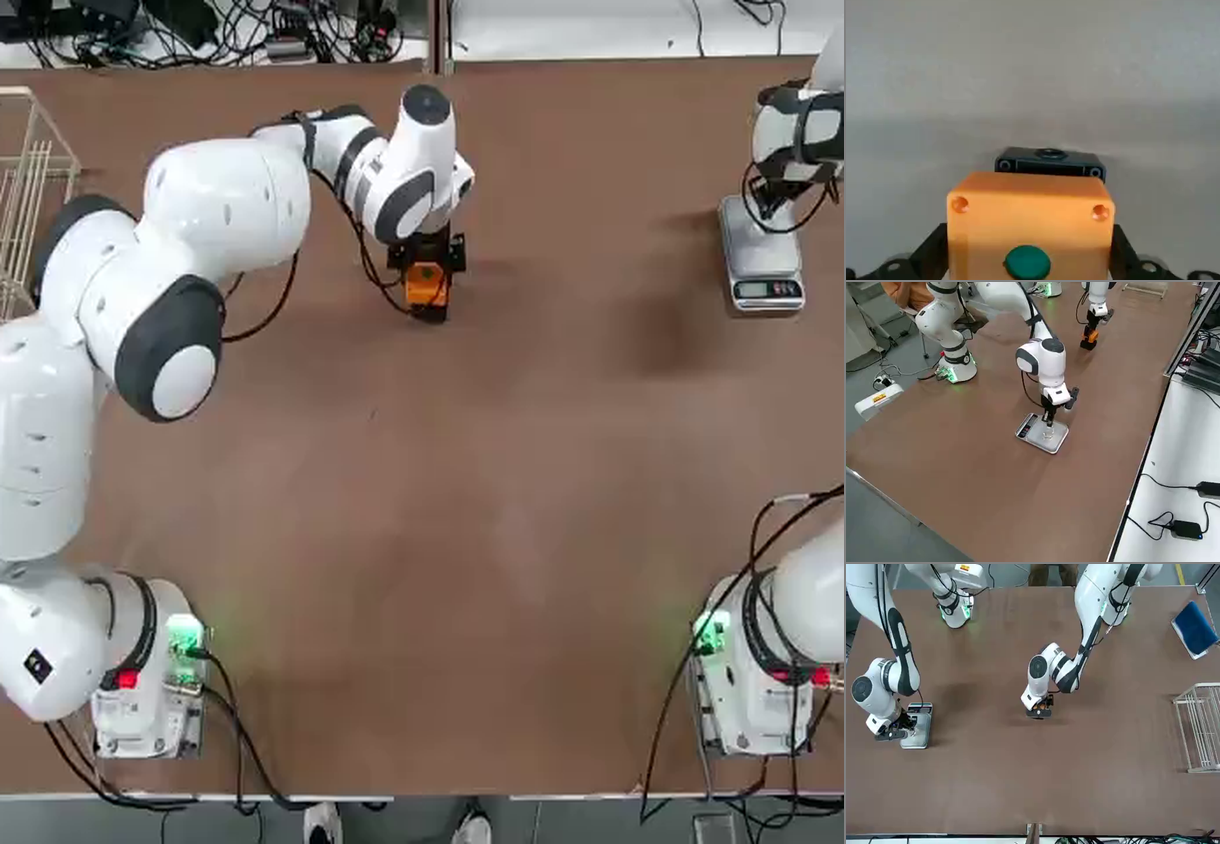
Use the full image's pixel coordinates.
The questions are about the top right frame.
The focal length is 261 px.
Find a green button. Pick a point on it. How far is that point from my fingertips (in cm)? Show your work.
Where the fingertips would meet: at (1031, 227), depth ~ 15.6 cm
Green button: at (1027, 261), depth ~ 11.7 cm
Forward = object depth - fingertip depth = 11.7 - 15.6 = -3.9 cm
Right of the fingertips ~ 0.0 cm
Down from the fingertips ~ 0.2 cm
Straight-line distance = sqrt(forward**2 + right**2 + down**2) = sqrt((-3.9)**2 + 0.0**2 + 0.2**2) = 3.9 cm
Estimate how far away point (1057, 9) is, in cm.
17.4
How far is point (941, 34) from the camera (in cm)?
18.0
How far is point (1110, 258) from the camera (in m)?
0.122
